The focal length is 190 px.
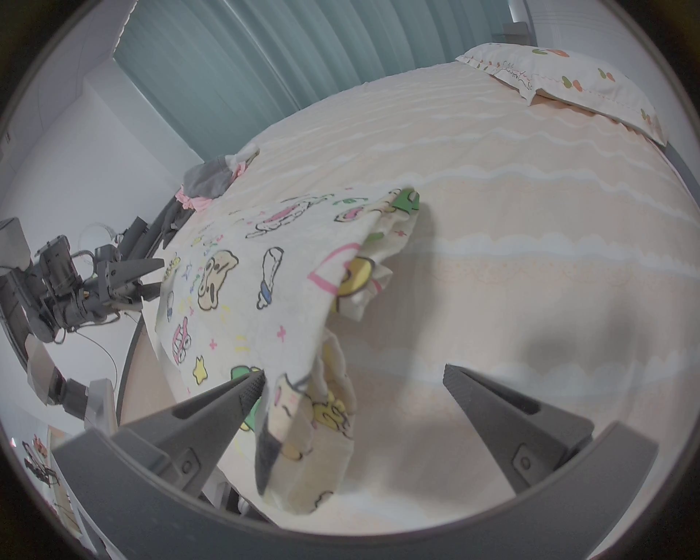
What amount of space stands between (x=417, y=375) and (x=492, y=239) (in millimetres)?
91

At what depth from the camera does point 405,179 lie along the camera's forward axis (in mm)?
156

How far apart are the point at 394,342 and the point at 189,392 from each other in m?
0.156

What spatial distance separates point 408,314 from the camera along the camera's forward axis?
10.1 centimetres

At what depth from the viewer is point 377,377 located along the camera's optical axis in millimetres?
92

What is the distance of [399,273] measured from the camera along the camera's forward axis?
116mm

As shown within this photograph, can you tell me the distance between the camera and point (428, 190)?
0.139 metres

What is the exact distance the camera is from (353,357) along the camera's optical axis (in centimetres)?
10.2

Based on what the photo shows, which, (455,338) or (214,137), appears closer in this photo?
(455,338)

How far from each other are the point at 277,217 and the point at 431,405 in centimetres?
14.6

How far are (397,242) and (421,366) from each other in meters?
0.062

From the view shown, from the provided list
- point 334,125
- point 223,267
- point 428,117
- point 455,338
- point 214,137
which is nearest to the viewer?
point 455,338

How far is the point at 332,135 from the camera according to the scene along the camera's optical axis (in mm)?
318

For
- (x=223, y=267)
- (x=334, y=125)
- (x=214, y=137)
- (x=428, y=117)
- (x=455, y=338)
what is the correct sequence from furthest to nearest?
1. (x=214, y=137)
2. (x=334, y=125)
3. (x=428, y=117)
4. (x=223, y=267)
5. (x=455, y=338)

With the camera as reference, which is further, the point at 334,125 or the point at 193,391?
the point at 334,125

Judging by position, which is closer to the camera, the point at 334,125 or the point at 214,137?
the point at 334,125

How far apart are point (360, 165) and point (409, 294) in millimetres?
175

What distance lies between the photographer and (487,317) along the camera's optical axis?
8.1 cm

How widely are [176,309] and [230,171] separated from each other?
58.2 centimetres

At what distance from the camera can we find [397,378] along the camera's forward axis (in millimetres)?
87

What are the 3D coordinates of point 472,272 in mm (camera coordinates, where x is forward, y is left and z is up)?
(95, -69, 4)

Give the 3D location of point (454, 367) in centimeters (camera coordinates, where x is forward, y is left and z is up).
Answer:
(7.3, -4.7, -3.9)

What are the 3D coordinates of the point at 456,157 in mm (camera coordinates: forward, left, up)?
(145, -102, 117)
